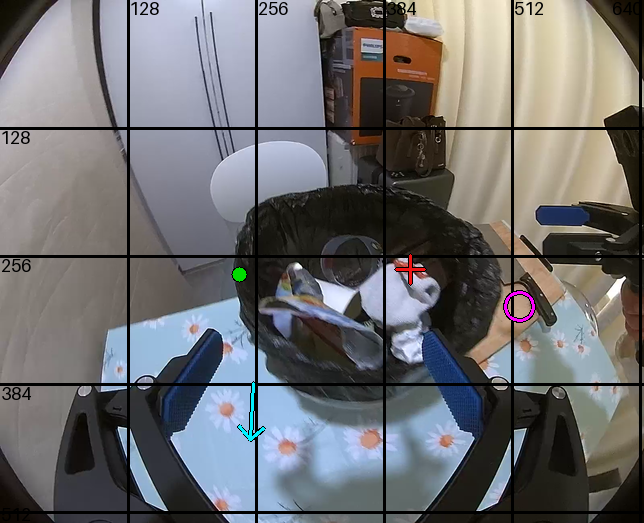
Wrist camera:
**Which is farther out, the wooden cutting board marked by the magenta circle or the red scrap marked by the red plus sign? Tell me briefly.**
The wooden cutting board is deeper.

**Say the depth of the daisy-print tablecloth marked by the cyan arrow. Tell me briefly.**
That's 25.2 cm.

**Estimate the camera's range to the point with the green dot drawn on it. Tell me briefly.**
I'd say 20.9 cm.

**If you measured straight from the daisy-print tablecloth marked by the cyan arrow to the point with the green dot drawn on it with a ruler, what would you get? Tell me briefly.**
That's roughly 22.4 cm.

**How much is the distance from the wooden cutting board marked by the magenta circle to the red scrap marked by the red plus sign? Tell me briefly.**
The distance is about 28.2 cm.

